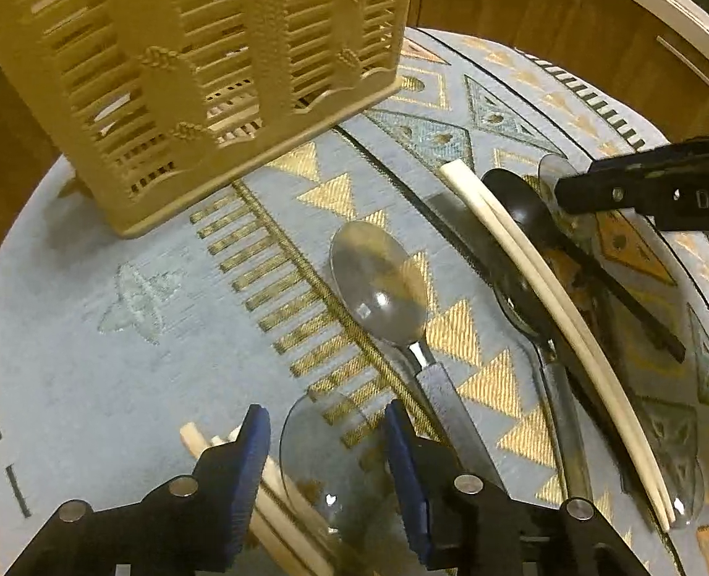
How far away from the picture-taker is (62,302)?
0.466ft

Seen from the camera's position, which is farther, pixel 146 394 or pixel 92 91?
pixel 146 394

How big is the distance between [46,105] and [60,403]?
12.1cm

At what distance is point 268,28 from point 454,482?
0.524 feet

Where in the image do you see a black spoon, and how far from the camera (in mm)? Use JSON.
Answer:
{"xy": [520, 204], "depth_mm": 158}

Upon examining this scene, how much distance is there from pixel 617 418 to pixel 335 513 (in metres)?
0.119

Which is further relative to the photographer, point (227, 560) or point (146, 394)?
point (146, 394)

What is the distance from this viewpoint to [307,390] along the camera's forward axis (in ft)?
0.439

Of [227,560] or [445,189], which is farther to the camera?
[445,189]

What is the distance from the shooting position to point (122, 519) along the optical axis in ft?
0.188

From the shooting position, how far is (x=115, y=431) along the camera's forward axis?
121 mm

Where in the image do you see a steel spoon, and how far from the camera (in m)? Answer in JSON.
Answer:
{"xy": [381, 288], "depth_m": 0.141}

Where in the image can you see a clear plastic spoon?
(321, 467)

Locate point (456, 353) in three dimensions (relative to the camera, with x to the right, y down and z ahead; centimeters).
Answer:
(4.0, 2.5, 14.3)

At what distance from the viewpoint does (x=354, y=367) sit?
0.454 feet

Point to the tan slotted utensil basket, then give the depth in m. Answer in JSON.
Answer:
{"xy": [199, 47], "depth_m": 0.108}

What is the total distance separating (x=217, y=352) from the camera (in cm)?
13.8

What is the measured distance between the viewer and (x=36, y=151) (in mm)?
244

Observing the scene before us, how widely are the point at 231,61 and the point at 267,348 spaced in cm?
11.3

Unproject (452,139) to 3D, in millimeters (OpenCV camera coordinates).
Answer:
(54, -82, 193)

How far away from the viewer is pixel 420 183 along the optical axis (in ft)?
0.583
